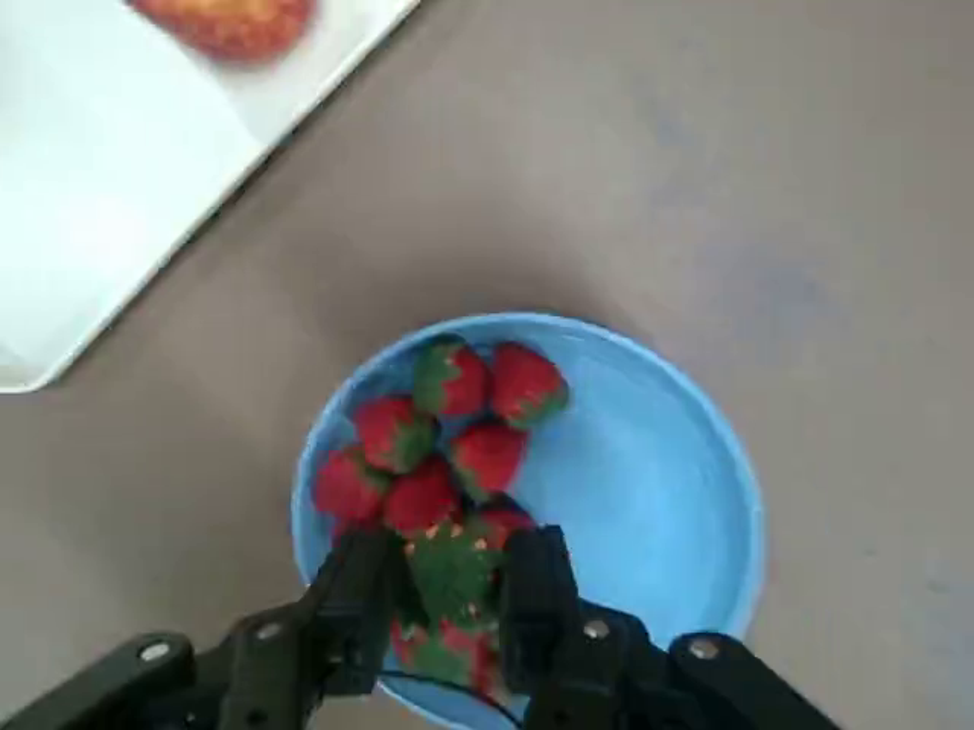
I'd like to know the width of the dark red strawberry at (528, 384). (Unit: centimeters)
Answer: Something like 2.9 cm.
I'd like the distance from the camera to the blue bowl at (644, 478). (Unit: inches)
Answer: I'd estimate 10.1 in.
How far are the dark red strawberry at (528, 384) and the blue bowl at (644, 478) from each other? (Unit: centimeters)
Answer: I'd say 7.3 cm.
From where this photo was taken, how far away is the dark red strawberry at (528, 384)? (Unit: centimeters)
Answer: Roughly 22.8 cm.
